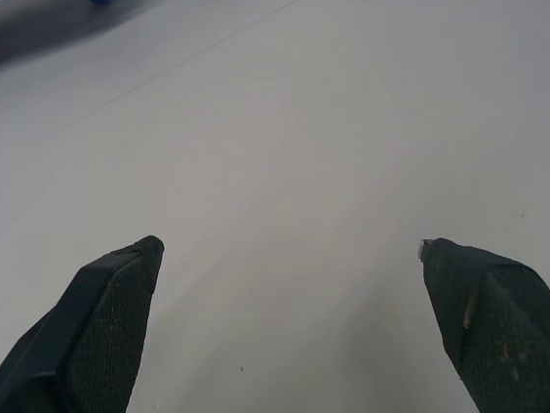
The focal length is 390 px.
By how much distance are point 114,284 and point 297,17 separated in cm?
28.1

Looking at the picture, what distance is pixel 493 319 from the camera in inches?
2.75

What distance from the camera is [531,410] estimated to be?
6.1cm

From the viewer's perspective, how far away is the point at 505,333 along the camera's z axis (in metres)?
0.067

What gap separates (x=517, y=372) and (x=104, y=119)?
257 mm

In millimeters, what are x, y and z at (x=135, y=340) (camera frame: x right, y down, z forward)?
(-30, 28, 79)

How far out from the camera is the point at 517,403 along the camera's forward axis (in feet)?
0.209

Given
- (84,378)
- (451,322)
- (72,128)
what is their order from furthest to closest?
1. (72,128)
2. (451,322)
3. (84,378)

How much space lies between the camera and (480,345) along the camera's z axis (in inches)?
2.90

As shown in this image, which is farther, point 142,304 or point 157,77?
point 157,77

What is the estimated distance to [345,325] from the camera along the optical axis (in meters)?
0.125

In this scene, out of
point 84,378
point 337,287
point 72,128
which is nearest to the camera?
point 84,378

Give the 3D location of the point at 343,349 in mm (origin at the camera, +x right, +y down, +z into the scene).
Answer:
(21, 44, 118)

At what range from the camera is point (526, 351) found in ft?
0.204

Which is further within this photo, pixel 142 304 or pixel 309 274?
pixel 309 274

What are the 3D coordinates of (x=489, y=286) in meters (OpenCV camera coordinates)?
(0.039, 0.015, 0.071)

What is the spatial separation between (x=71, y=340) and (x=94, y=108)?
242 millimetres

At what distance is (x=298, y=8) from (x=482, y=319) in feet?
0.957

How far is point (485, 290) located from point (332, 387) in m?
0.056

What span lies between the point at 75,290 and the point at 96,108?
229 mm

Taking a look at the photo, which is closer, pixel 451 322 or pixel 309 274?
pixel 451 322

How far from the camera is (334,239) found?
14.9 centimetres

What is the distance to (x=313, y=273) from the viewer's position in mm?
140
